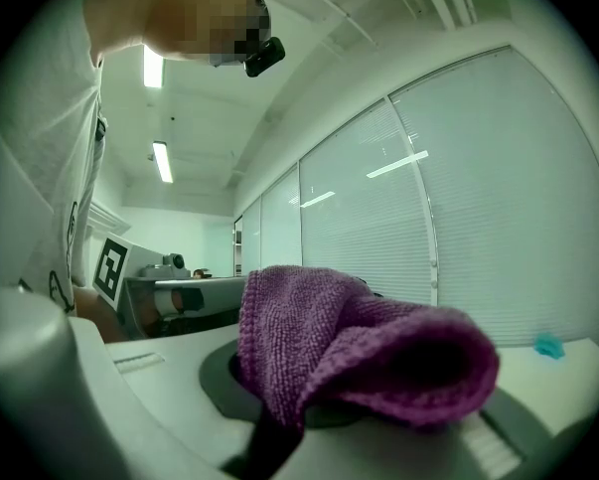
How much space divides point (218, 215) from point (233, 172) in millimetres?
1308

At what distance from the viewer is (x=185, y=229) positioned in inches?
132.99

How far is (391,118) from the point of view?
787mm

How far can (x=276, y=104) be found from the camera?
1.84 meters

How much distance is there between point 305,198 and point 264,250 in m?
1.16

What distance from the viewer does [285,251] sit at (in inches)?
71.68

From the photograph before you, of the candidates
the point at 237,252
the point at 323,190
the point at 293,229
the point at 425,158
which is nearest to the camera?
the point at 425,158

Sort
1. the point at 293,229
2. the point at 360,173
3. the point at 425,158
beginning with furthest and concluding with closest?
the point at 293,229 → the point at 360,173 → the point at 425,158

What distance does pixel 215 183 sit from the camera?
3.88m

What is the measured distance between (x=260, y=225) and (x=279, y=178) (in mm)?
880

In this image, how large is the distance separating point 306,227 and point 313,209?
198 mm

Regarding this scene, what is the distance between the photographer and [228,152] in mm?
2733

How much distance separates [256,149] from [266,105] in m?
1.11

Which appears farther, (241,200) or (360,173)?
(241,200)

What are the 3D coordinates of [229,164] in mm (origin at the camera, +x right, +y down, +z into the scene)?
(-1627, -1771, 3116)

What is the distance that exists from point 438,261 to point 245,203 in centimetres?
341.5

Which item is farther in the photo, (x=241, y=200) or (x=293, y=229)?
(x=241, y=200)

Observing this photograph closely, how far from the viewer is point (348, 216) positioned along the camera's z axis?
1116 millimetres

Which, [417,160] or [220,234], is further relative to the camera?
[220,234]

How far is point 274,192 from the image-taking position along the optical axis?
7.078ft

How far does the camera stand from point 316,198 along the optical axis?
55.53 inches

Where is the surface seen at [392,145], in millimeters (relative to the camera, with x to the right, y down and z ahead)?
(624, -634, 810)

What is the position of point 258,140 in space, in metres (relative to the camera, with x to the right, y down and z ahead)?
(-0.797, -1.947, 2.573)
